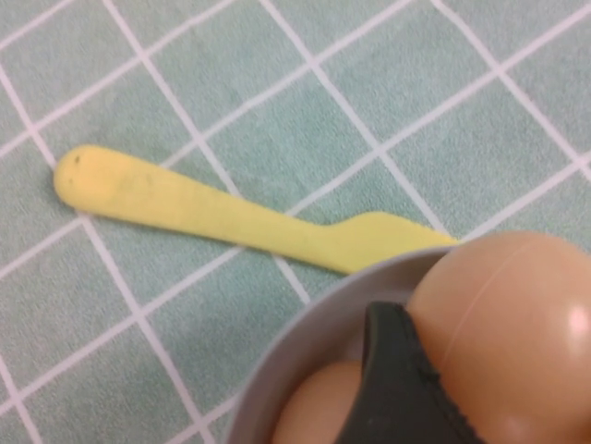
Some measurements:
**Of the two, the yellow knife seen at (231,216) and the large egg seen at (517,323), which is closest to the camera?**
the large egg

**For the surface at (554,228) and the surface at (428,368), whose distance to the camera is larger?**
the surface at (554,228)

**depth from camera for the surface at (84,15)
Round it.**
25 centimetres

